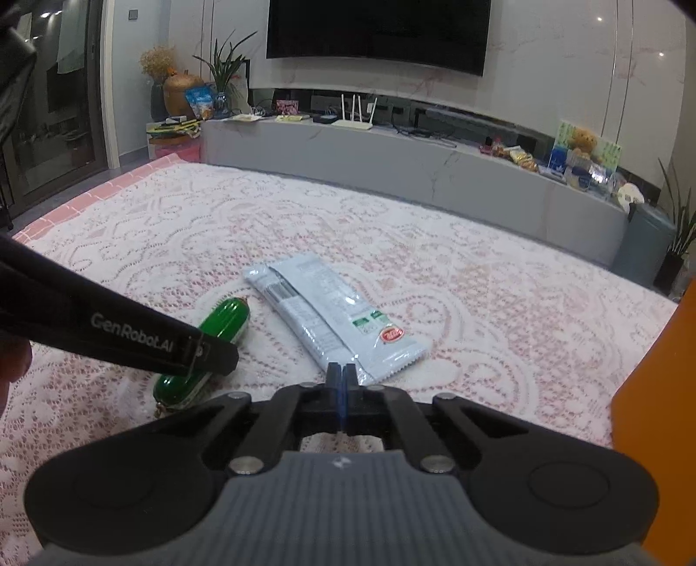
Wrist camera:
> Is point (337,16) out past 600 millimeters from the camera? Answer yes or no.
Yes.
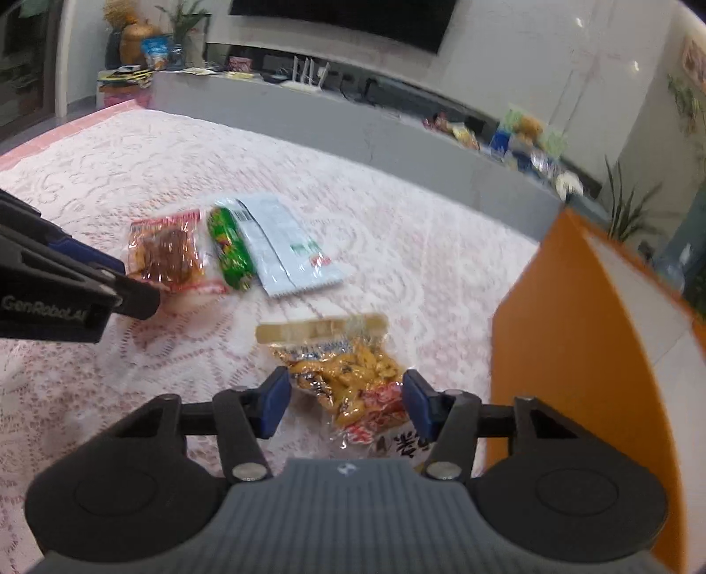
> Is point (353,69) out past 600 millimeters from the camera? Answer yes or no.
Yes.
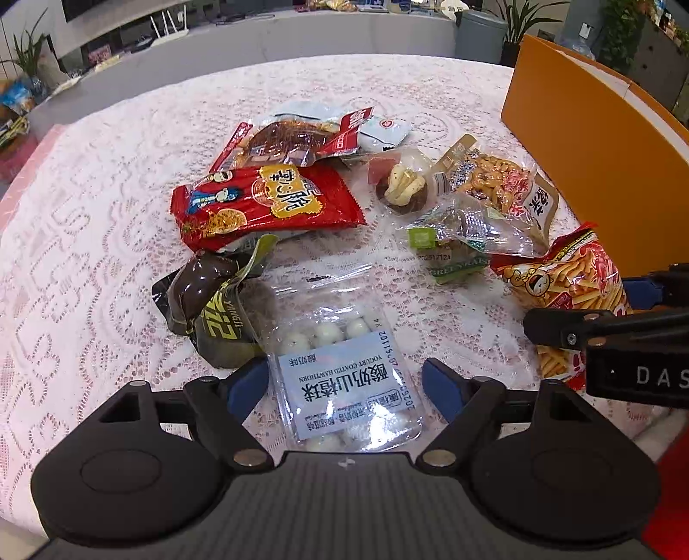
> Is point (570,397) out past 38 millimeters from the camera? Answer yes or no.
Yes.
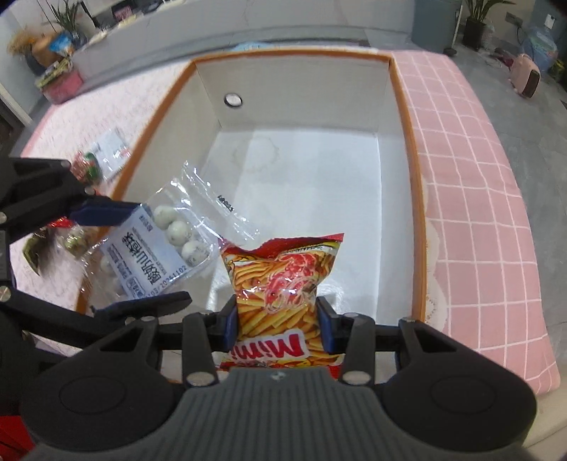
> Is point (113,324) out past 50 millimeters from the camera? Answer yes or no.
Yes.
